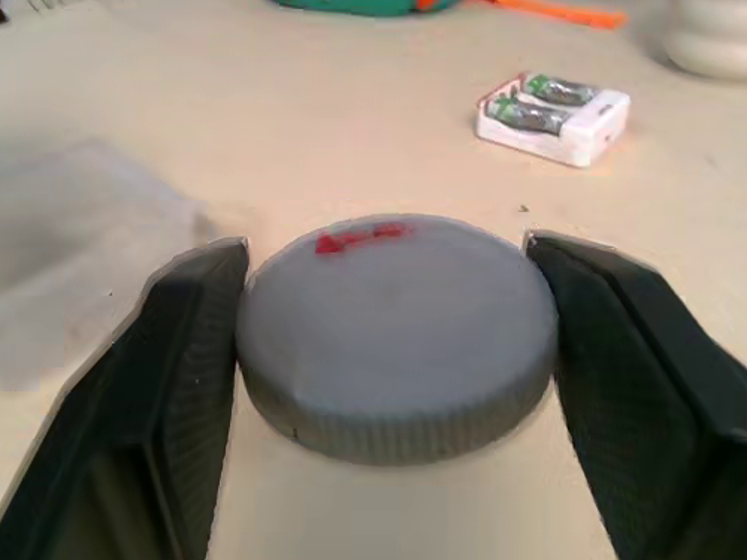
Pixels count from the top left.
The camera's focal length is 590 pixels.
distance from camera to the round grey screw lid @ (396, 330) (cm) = 8.1
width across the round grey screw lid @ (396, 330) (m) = 0.045
